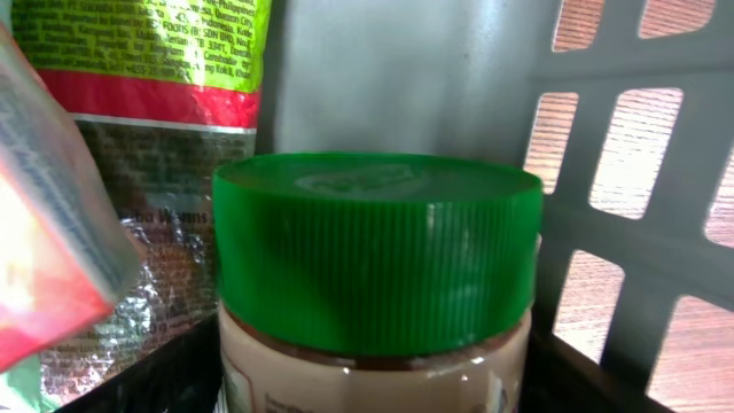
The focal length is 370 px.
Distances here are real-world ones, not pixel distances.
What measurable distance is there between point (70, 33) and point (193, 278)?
56 millimetres

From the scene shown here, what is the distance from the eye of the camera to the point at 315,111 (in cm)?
10.2

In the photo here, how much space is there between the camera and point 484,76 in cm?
10.7

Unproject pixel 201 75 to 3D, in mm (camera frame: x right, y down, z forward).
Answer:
(-37, -29, 81)

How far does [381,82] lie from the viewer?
0.342 feet

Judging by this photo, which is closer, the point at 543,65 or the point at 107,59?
the point at 107,59

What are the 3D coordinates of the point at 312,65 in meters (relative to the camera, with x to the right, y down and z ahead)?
(-0.015, -0.038, 0.099)

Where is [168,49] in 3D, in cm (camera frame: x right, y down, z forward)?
(-4.3, -3.4, 7.8)

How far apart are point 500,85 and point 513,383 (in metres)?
0.08

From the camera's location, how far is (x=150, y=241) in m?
0.08

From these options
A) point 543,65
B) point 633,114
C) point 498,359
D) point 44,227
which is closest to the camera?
point 44,227

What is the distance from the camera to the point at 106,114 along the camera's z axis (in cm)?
7.8

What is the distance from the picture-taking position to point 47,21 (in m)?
0.07

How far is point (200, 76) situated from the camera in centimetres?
8.1

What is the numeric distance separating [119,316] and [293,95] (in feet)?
0.22

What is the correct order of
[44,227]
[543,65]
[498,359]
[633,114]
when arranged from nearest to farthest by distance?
[44,227] < [498,359] < [543,65] < [633,114]

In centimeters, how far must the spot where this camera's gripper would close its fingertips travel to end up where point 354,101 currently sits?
6.4

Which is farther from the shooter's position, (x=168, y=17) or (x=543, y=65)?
(x=543, y=65)

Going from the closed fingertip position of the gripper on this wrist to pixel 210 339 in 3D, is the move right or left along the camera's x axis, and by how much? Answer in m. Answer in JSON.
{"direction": "left", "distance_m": 0.037}

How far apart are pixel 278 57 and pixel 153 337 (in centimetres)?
7.4

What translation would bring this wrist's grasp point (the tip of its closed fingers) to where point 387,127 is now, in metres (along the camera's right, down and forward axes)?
(0.006, -0.057, 0.012)

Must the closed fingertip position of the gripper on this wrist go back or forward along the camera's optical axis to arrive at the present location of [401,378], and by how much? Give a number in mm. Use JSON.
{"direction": "back", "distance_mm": 39}

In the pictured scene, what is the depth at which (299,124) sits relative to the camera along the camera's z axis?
102 mm

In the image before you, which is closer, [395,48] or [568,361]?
[568,361]

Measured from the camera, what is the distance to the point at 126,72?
77 millimetres

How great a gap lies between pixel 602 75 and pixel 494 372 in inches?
2.87
